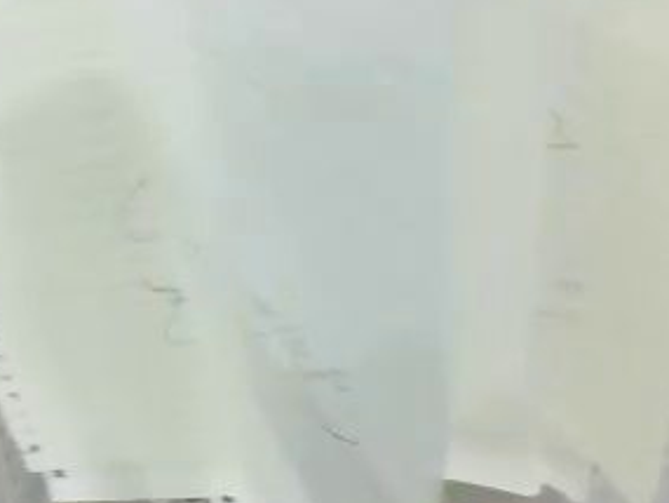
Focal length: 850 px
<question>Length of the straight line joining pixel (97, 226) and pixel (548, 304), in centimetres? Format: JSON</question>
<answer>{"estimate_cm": 11.8}</answer>
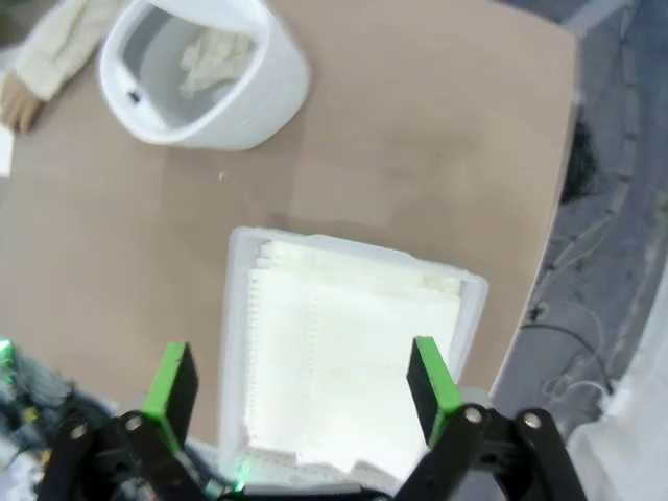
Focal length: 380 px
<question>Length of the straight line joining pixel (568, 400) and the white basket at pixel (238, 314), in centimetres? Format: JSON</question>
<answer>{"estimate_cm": 149.5}</answer>
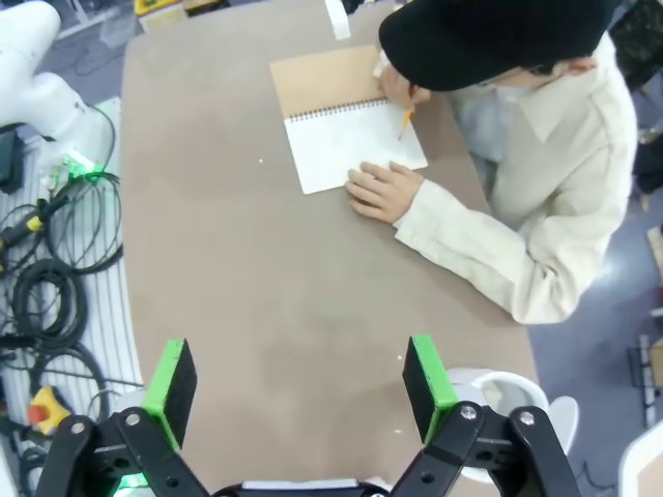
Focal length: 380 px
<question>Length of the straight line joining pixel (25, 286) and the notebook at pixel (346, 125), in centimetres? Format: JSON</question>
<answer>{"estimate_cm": 76.0}</answer>
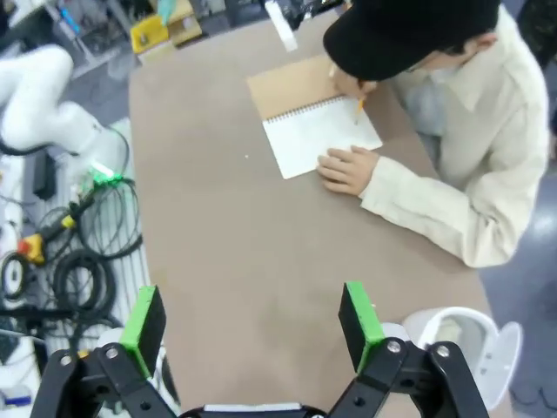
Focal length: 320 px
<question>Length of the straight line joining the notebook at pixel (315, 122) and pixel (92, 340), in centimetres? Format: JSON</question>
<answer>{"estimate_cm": 76.0}</answer>
